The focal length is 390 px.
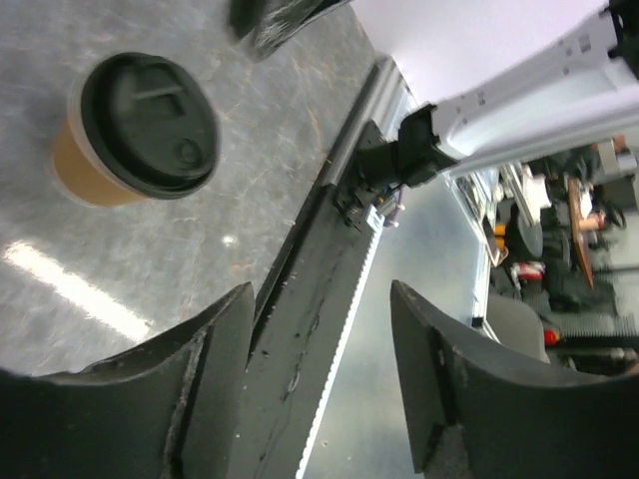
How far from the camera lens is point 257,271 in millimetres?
412

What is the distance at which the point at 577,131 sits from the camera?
28.93 inches

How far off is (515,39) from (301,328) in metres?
0.627

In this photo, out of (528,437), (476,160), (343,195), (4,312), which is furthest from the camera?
(476,160)

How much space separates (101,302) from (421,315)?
268 millimetres

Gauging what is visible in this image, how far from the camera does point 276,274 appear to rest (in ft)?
1.442

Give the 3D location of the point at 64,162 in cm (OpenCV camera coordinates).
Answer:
(-16.7, -5.0, 24.8)

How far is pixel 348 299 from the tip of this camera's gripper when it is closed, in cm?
38.2

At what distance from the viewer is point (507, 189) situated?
53.73 inches

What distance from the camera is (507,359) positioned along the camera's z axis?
75 mm

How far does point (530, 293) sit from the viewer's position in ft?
13.046

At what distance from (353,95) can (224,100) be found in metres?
0.281

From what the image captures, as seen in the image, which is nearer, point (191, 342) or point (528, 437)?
point (528, 437)

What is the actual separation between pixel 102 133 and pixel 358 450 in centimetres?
45.6

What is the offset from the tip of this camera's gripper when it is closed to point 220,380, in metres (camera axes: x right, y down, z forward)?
(-0.025, 0.018, -0.049)

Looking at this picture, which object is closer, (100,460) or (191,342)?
(100,460)

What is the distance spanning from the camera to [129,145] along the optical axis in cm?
20.9

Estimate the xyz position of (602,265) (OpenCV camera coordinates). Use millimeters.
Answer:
(2650, 240, 3701)

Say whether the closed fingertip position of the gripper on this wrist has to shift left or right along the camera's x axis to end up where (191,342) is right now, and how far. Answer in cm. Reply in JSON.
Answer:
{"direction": "left", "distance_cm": 2.8}

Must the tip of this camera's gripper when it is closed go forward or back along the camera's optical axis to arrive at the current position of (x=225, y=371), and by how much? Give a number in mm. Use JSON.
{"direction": "back", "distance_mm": 43}

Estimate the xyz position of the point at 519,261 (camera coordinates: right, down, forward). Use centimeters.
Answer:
(93.0, 10.1, 186.4)

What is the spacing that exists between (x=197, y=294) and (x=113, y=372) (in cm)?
29.7

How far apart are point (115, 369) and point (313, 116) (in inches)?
19.86

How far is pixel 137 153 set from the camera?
212mm

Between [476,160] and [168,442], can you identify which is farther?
[476,160]

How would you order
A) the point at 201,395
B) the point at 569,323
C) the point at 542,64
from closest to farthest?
the point at 201,395
the point at 542,64
the point at 569,323

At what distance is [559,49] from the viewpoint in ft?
1.245
